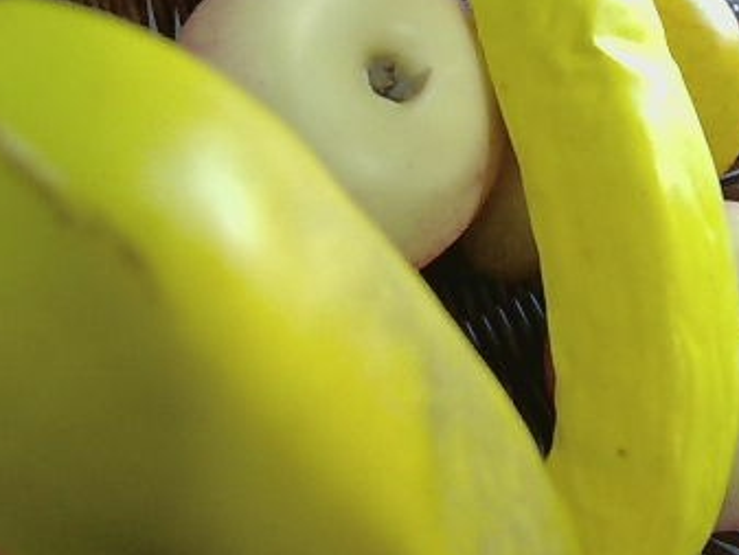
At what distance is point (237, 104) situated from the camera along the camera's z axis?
12.2cm

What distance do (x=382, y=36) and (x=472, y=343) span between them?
0.305 feet

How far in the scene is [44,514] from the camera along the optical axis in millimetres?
104

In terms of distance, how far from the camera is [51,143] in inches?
4.04

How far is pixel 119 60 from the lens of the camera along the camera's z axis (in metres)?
0.115

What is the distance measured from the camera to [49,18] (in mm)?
117

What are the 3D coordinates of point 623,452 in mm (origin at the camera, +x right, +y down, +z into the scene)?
(47, 32, 191)

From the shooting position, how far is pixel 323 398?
10.9cm

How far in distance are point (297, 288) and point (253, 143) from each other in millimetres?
18

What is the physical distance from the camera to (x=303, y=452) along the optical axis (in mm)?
107

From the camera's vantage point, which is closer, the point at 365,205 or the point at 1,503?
the point at 1,503

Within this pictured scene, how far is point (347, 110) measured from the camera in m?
0.203

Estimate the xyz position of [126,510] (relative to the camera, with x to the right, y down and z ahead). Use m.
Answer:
(-0.024, 0.023, 0.103)

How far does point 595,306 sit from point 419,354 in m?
0.077

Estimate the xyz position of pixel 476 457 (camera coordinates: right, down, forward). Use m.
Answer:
(0.013, 0.022, 0.126)

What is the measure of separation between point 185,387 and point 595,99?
0.113 meters

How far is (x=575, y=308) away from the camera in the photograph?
0.193m

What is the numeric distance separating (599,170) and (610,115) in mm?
10

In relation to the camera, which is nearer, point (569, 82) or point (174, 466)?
point (174, 466)

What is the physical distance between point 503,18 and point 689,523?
10.4 centimetres

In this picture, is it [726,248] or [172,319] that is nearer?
[172,319]
